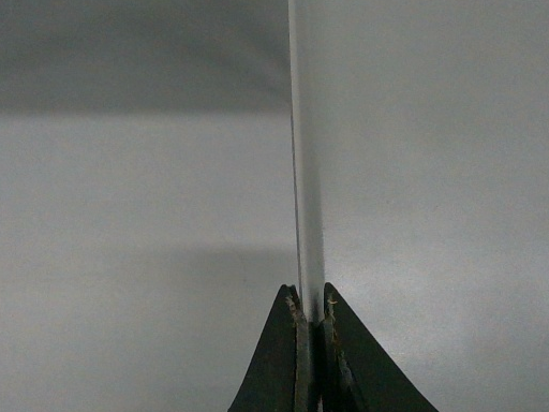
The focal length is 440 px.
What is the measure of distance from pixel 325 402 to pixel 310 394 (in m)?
0.018

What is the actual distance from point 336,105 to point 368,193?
0.092 feet

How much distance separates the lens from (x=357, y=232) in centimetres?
12.0

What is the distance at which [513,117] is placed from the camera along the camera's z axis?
13.0 cm

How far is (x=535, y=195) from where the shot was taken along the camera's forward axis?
122 millimetres

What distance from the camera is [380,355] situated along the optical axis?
0.076 m

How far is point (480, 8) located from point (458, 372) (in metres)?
0.113

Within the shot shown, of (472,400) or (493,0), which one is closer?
(472,400)

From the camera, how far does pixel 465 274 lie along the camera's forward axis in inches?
4.46

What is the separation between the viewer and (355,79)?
0.127 metres

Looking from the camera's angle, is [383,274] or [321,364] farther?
[383,274]

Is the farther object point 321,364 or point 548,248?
point 548,248

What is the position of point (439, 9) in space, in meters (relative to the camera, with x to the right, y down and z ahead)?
(0.052, -0.062, 0.137)

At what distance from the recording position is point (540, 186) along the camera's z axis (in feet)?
0.405

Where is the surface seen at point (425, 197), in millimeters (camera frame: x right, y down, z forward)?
(41, -2, 119)

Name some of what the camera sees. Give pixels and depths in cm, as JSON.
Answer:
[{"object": "silver tray", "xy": [448, 150], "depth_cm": 12.3}]

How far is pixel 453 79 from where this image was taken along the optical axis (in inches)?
5.10
